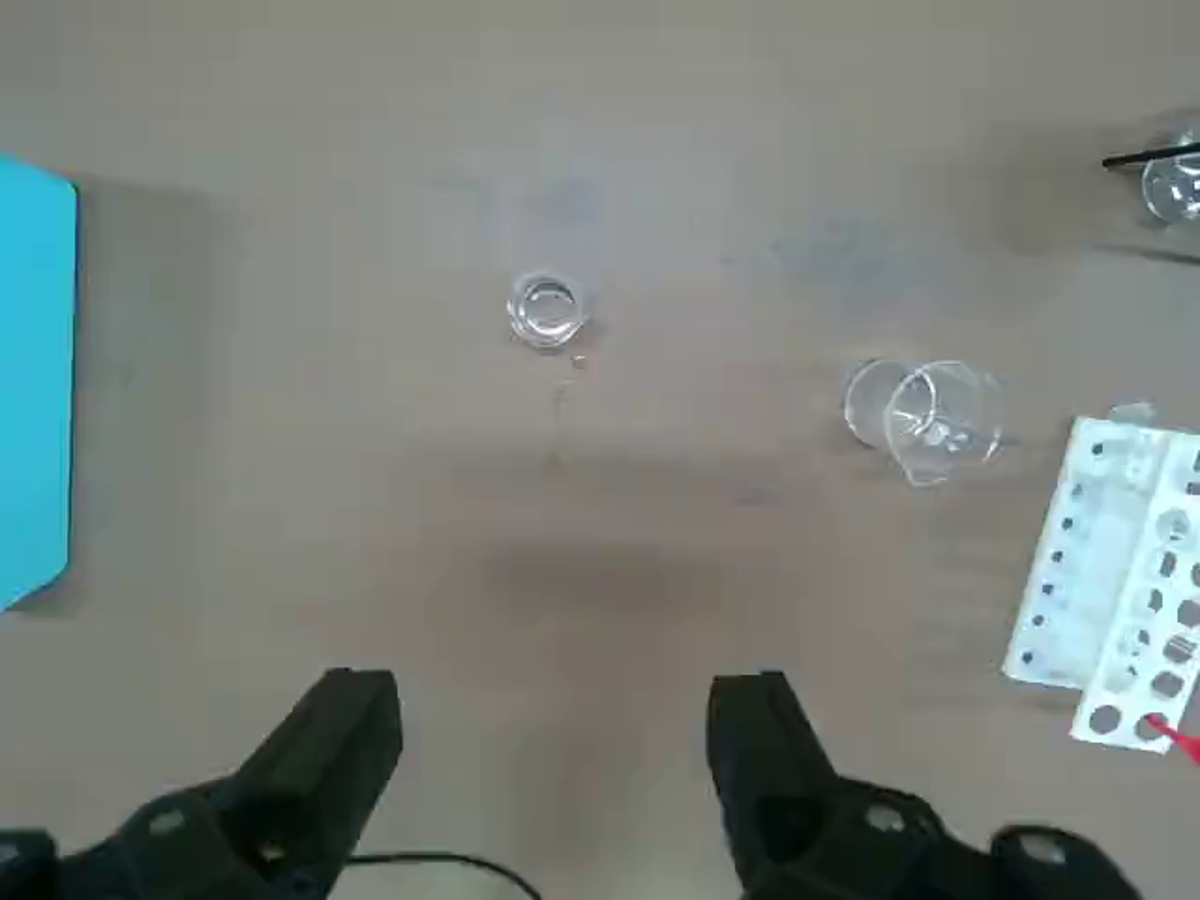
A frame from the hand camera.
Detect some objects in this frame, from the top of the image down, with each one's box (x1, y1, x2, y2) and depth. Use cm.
- glass beaker: [508, 272, 591, 352], 53.9 cm
- glass beaker: [844, 358, 1003, 486], 55.4 cm

